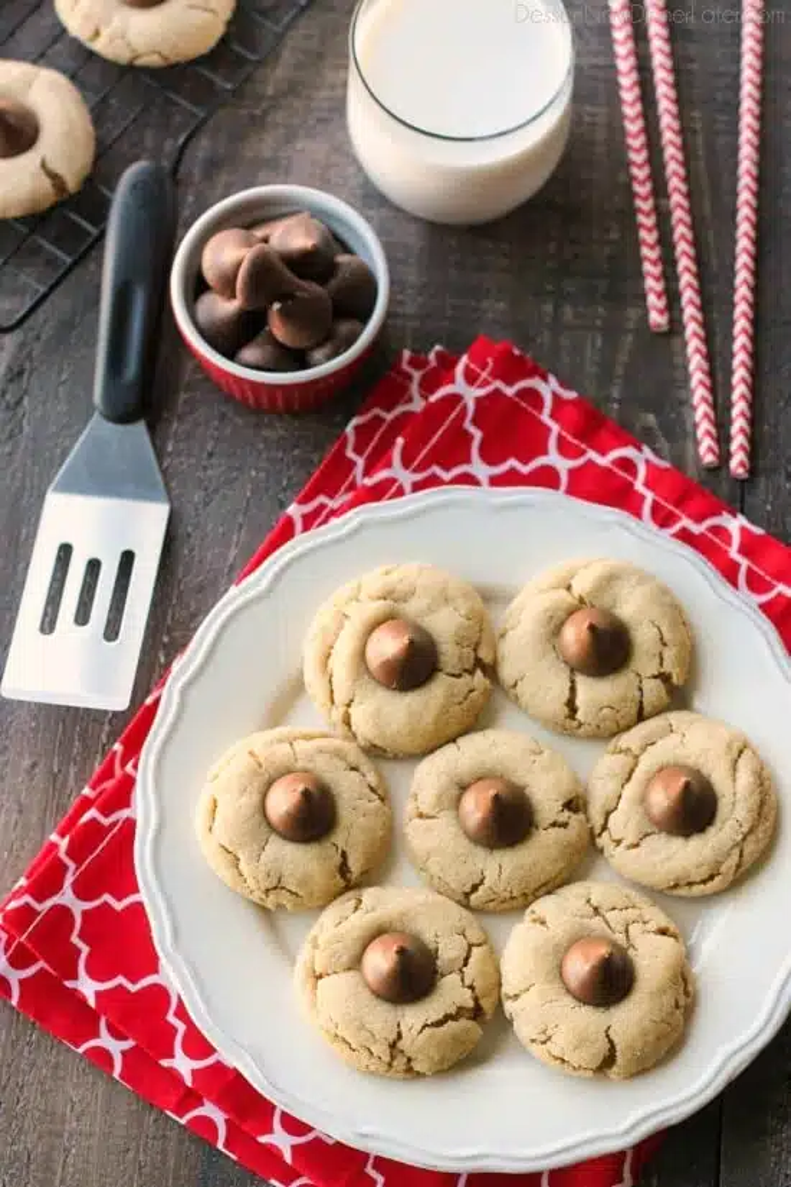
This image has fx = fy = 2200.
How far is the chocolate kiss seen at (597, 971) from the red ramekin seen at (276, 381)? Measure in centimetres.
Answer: 21.4
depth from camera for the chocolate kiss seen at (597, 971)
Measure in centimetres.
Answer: 63.3
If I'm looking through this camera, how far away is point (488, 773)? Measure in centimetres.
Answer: 66.7
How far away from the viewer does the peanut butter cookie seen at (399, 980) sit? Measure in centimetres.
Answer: 63.4
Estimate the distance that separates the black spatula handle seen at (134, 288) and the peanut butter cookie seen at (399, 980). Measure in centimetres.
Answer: 24.7
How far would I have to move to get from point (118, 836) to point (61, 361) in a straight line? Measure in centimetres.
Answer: 16.8
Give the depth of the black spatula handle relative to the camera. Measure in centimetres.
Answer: 72.5
